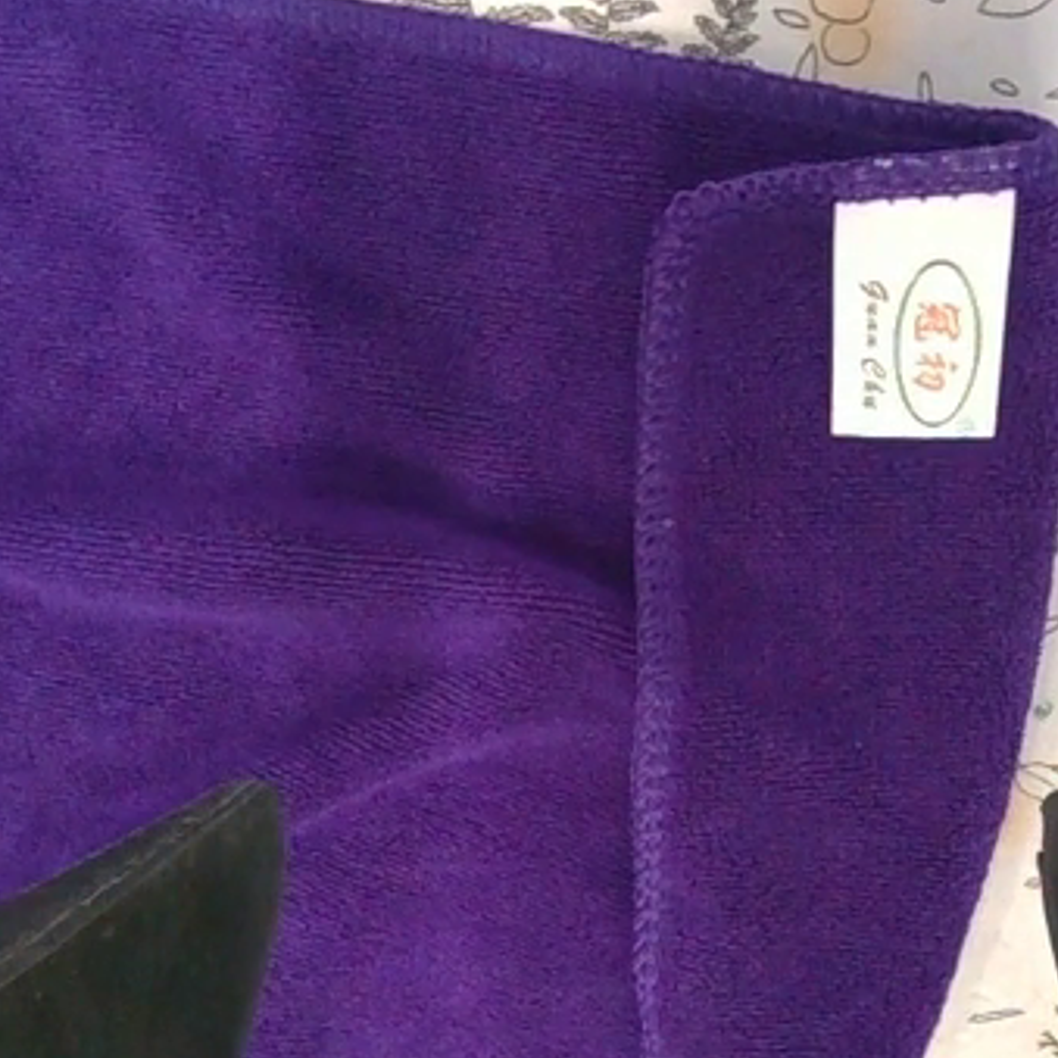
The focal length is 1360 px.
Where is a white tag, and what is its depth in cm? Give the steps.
Pixel: (922, 248)
Edge pixels: (921, 439), (925, 198)
Apparent size = √((925 - 921)² + (439 - 198)²) = 241 px
True size ≈ 3.4 cm
Depth = focal length × true size / apparent size = 1360 × 3.4 / 241 = 19.2 cm
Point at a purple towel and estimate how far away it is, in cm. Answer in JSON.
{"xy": [85, 382], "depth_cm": 21.3}
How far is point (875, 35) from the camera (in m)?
0.191
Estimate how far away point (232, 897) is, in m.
0.132
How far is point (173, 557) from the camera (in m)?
0.217
